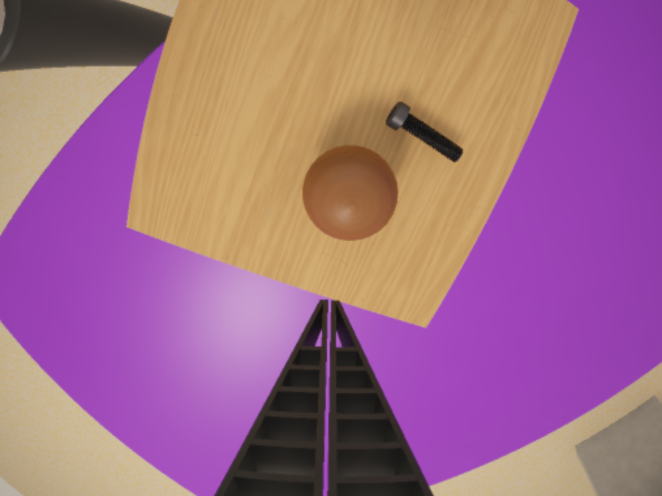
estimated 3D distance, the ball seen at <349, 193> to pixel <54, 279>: 30.4 centimeters
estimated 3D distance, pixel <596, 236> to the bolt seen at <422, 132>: 18.7 centimeters
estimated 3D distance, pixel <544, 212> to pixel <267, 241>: 21.6 centimeters
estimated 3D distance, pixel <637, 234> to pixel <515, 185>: 15.3 centimeters
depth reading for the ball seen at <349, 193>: 19.7 centimeters
